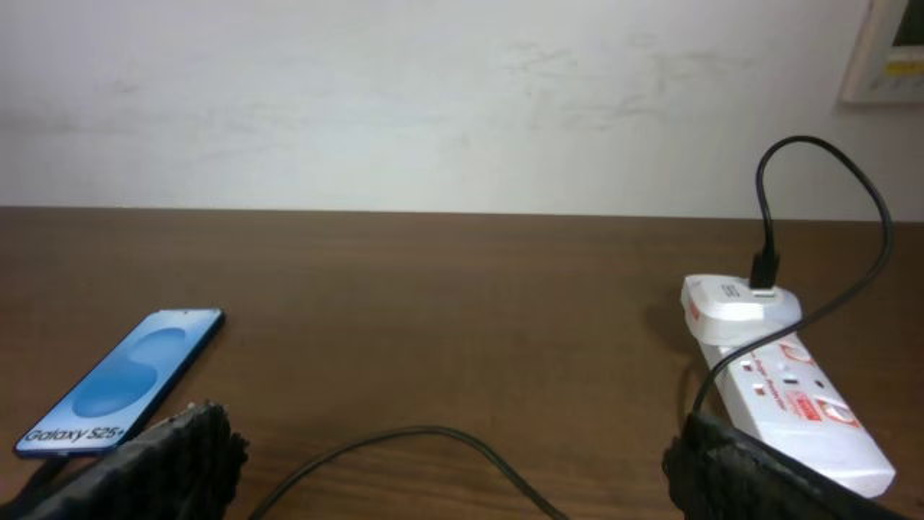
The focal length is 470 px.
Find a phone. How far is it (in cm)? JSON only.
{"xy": [107, 406], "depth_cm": 33.3}
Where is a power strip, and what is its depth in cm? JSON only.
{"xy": [787, 406], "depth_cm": 28.5}
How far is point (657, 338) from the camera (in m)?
0.388
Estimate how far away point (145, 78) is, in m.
0.606
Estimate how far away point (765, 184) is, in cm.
56.0
